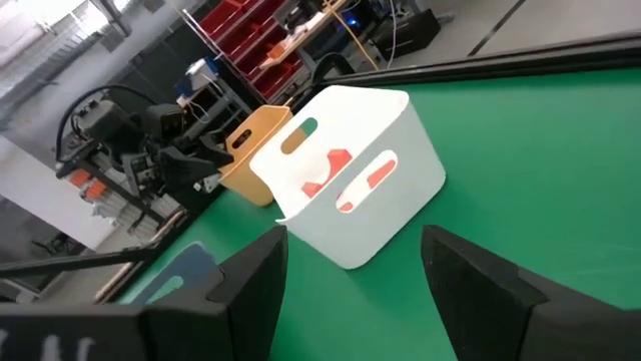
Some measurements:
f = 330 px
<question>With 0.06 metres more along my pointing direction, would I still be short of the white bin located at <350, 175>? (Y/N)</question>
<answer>Y</answer>
